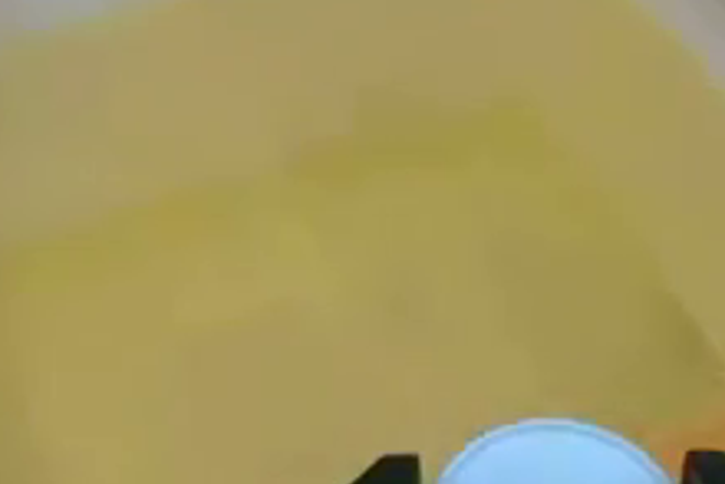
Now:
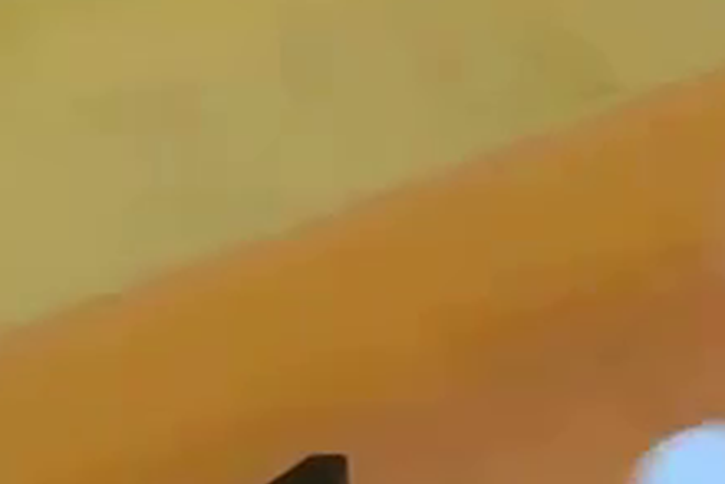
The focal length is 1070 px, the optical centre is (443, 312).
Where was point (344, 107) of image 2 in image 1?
[428, 345]
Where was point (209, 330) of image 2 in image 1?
out of view
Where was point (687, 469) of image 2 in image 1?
out of view
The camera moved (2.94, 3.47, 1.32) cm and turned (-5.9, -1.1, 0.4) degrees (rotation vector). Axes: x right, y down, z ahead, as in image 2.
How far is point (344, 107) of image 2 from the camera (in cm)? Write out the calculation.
Match in image 1: (428, 345)
Lens distortion: small
Without the rotation = (428, 345) rotated by (5.9, 1.1, -0.4) degrees = (448, 235)
Shift in y = 235 − 107 = 128 px
Pixels from centre = 235 − 312 = -77 px
Depth = (focal length × move down − pixels from centre × move ahead) / shift = (1070 × 3.47 − (-77) × 1.32) / 128 = (3712.9 − (-101.64)) / 128 = 3814.54 / 128 = 29.8 cm
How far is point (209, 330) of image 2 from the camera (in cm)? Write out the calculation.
Match in image 1: out of view, so can't triangulate
Depth by eye ≈ 20.0 cm
